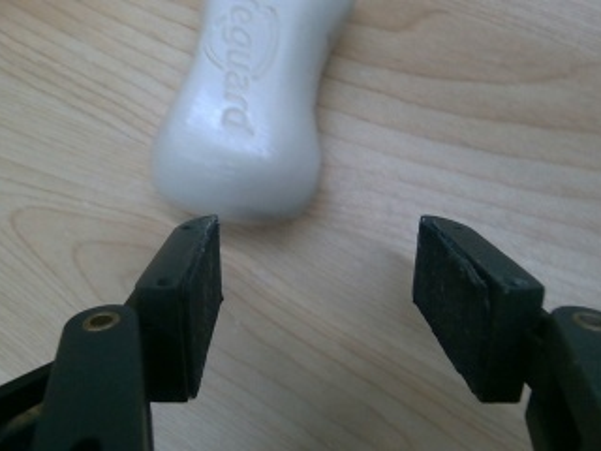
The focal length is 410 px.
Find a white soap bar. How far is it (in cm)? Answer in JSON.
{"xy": [252, 104], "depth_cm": 10.9}
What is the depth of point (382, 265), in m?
0.12
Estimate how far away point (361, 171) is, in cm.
13.1
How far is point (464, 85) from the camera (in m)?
0.13
